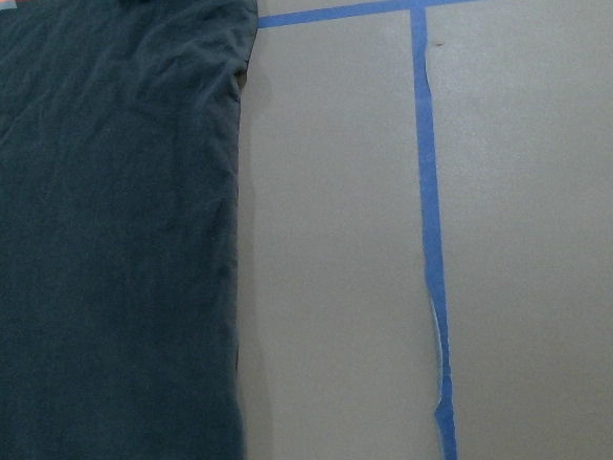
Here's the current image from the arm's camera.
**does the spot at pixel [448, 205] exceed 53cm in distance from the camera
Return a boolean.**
false

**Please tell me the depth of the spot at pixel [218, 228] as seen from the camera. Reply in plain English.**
The depth is 28.2cm.

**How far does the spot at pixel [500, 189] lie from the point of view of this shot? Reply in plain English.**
Roughly 26.1cm from the viewpoint.

